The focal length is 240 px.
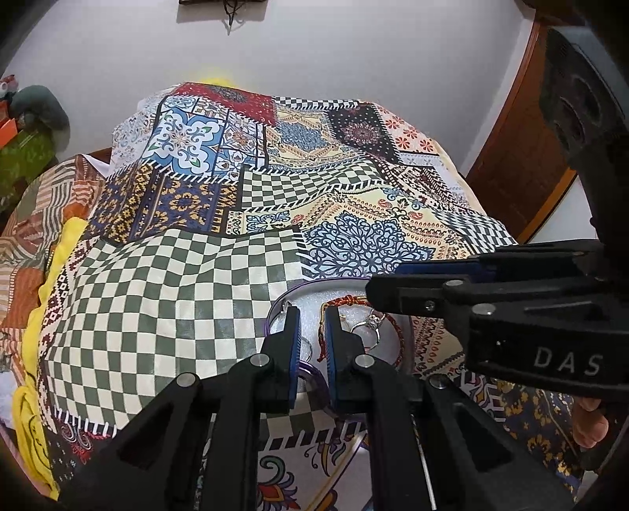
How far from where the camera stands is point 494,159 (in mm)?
1465

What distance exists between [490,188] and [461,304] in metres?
2.103

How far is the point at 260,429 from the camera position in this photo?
121 mm

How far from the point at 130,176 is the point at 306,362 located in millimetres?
326

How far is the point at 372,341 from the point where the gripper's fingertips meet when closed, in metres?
0.049

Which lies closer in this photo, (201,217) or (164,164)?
(201,217)

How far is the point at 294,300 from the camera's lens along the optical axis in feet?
0.527

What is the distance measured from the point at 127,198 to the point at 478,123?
2.251 metres

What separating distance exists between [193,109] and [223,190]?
18.5cm

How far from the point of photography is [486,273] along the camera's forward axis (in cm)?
9.5

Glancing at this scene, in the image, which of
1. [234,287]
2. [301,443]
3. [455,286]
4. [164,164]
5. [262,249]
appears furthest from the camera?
[164,164]

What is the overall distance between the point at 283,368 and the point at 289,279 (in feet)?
0.383

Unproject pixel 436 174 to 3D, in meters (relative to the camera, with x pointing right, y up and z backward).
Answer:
(0.283, 0.185, -0.495)

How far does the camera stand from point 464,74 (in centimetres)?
108.9

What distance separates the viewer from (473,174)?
172.3cm

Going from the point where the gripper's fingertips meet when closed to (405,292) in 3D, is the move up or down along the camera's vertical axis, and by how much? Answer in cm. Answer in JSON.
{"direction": "up", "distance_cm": 1.8}

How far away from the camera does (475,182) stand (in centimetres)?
170.1

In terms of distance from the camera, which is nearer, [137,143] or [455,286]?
[455,286]

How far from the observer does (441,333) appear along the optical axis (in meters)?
0.163

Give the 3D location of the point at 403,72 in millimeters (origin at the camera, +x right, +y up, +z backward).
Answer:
(520, 1074, -1065)

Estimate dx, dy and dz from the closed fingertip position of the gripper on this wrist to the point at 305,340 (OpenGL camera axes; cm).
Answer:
(-0.6, -2.1, -1.7)

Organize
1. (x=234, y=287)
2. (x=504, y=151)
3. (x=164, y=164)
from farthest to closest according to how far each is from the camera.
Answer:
1. (x=504, y=151)
2. (x=164, y=164)
3. (x=234, y=287)

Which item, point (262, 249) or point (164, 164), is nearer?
point (262, 249)

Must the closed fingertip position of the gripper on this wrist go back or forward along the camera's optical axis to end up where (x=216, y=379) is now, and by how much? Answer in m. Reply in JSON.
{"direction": "back", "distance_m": 0.059}

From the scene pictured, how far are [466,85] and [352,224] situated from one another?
1819 mm

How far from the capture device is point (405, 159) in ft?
1.666

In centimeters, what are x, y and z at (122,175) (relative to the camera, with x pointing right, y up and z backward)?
(-29.2, 11.8, -26.5)
